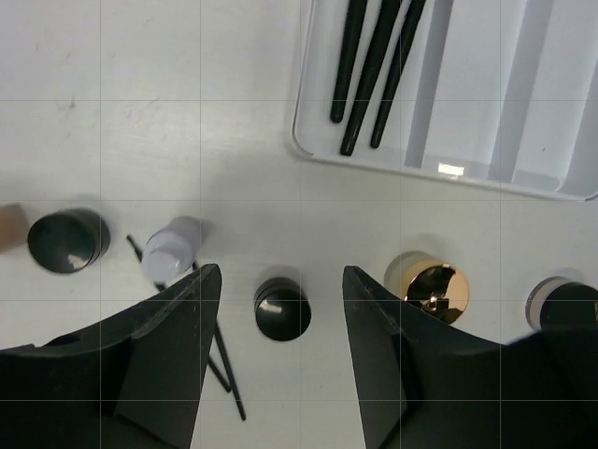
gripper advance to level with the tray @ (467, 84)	21 cm.
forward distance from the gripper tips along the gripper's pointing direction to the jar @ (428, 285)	7 cm.
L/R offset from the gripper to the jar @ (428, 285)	Right: 11 cm.
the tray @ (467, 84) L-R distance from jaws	Right: 15 cm.
